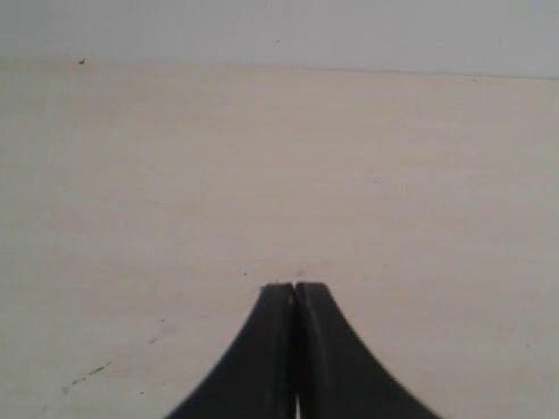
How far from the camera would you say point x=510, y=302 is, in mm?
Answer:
Looking through the camera, point x=510, y=302 is about 366 millimeters away.
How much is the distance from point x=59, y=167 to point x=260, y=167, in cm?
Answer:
As the crow flies, point x=59, y=167 to point x=260, y=167 is 17 centimeters.
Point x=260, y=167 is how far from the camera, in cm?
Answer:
From the lens, point x=260, y=167 is about 49 centimeters away.
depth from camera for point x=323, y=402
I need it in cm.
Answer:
Relative to the camera, point x=323, y=402 sits at a depth of 8 centimeters.
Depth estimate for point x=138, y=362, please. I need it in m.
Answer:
Point x=138, y=362 has a depth from the camera of 0.32 meters.
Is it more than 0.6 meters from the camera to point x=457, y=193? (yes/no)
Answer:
no
